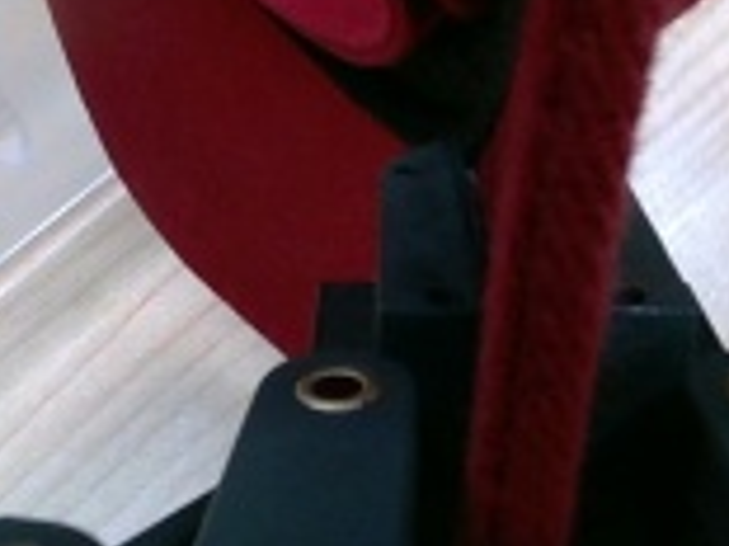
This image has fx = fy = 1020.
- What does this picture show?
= A blurry close-up shows a fuzzy red strip and dark parts in front of a large curved red shape, with a pale wood-grain surface behind.
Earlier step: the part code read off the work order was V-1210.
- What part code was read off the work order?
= V-1210
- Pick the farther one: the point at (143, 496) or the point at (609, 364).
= point at (143, 496)
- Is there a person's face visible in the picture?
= No, there is no face in view.
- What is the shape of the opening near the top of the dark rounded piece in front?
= It is a round hole with a metallic rim.
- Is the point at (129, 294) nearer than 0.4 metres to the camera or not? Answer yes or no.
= Yes.
